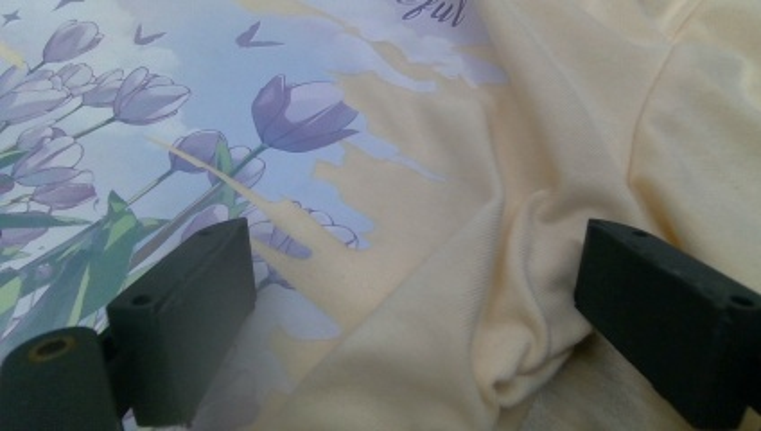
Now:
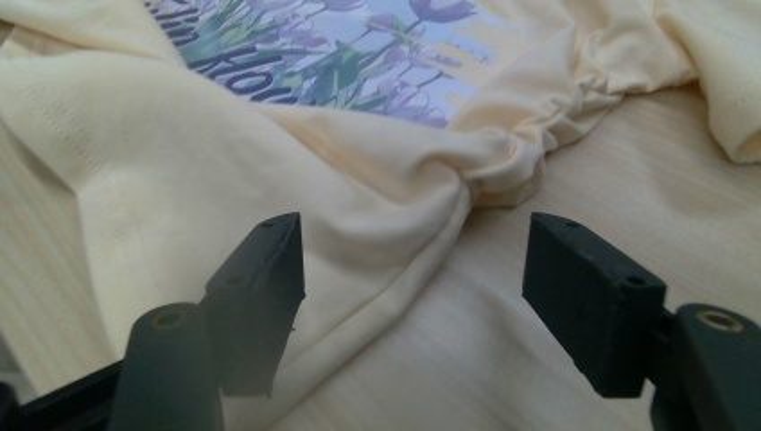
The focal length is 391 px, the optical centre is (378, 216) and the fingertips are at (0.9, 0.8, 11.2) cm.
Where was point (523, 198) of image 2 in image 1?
out of view
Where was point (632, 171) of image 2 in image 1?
out of view
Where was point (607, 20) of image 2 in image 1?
[557, 179]
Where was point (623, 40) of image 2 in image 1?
[580, 217]
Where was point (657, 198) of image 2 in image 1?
out of view
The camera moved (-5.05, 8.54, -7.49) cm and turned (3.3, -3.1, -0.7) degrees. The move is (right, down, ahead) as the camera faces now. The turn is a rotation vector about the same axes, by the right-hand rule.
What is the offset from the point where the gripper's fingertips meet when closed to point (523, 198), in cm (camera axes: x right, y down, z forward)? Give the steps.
In image 1: out of view, so can't triangulate
Depth ≈ 14.0 cm
Right of the camera = (x − centre x) × depth ÷ focal length = (523 − 378) × 14.0 ÷ 391 = 5.2 cm
Down from the camera = (y − centre y) × depth ÷ focal length = (198 − 216) × 14.0 ÷ 391 = -0.6 cm
Offset = (right, down, depth) − fingertips = (5.2, -0.6, 14.0) − (0.9, 0.8, 11.2) = (4.3, -1.4, 2.8) cm
Between the fingers? no
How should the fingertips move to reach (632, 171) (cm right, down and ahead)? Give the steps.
In image 1: out of view, so can't triangulate
Depth ≈ 14.6 cm
Right of the camera = (x − centre x) × depth ÷ focal length = (632 − 378) × 14.6 ÷ 391 = 9.5 cm
Down from the camera = (y − centre y) × depth ÷ focal length = (171 − 216) × 14.6 ÷ 391 = -1.7 cm
Offset = (right, down, depth) − fingertips = (9.5, -1.7, 14.6) − (0.9, 0.8, 11.2) = (8.6, -2.5, 3.4) cm
Between the fingers? no
